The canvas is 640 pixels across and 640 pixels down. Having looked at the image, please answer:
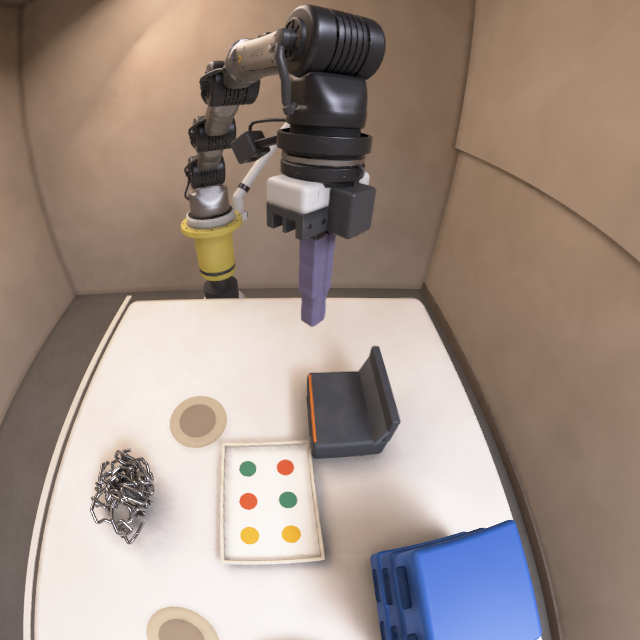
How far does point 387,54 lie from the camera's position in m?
1.072

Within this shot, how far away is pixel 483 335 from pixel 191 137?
148.9 cm

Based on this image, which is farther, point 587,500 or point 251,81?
point 587,500

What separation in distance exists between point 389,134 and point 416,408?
1.467 meters

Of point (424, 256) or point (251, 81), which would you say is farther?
point (424, 256)

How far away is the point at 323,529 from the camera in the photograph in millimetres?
365

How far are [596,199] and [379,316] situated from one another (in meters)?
0.831

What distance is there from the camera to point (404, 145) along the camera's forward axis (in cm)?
142.8

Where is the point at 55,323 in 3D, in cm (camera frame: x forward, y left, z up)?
(158.2, 193.4, -2.6)

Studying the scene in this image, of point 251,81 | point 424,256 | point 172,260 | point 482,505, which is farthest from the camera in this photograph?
point 424,256

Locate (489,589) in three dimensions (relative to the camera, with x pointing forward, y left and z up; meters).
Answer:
(0.171, -0.164, -0.261)

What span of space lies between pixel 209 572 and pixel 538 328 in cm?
128.9

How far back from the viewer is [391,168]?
1.520m

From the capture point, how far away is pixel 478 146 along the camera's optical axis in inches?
47.28

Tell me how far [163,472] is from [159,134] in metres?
1.636

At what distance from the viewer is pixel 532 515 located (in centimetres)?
85.0

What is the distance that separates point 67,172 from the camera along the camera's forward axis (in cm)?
123.7

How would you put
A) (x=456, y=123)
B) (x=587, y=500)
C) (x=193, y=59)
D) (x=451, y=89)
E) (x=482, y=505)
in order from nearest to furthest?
1. (x=482, y=505)
2. (x=587, y=500)
3. (x=193, y=59)
4. (x=451, y=89)
5. (x=456, y=123)

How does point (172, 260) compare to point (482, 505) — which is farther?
point (172, 260)

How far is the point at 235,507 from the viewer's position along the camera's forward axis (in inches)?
14.67

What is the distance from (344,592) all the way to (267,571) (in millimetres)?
112

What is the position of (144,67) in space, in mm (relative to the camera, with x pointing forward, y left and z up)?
(965, 915, 1316)

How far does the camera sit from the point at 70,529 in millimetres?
281
